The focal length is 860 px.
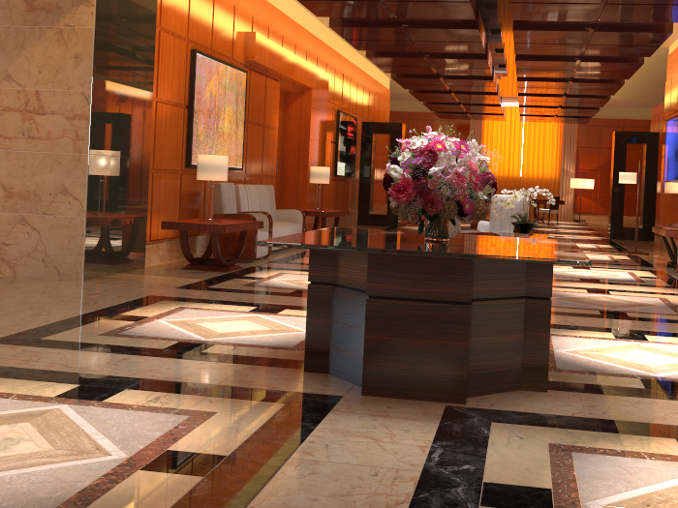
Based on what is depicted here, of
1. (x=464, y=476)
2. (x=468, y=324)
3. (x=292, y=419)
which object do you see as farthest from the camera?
(x=468, y=324)

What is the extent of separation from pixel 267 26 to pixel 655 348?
30.1 feet

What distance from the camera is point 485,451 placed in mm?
3496

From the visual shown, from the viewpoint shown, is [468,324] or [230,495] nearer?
[230,495]

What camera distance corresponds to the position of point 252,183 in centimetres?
1316

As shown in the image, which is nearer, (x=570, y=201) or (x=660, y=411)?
(x=660, y=411)

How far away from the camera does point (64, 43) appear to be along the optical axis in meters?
8.15

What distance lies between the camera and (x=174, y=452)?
133 inches

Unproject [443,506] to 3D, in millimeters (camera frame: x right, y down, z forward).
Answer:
(346, 832, 2898)

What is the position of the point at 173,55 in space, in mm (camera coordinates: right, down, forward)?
(-1926, -2317, 9985)

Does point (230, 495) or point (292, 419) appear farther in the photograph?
point (292, 419)

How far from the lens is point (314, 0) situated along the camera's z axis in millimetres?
10501

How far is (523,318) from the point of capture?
4.51 meters

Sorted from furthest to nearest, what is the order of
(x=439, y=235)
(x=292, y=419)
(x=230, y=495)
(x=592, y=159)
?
(x=592, y=159), (x=439, y=235), (x=292, y=419), (x=230, y=495)

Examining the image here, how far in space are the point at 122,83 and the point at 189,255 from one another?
1.99 m

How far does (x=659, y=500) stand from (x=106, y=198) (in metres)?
6.67

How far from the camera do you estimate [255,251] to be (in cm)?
1054

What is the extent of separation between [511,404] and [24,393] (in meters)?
2.31

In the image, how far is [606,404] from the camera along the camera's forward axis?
4303 millimetres

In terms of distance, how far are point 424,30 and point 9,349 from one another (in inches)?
337

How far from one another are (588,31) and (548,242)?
7.36m

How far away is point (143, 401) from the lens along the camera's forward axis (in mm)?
4087

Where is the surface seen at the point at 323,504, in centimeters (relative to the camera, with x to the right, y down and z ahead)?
(-5, 82, 289)
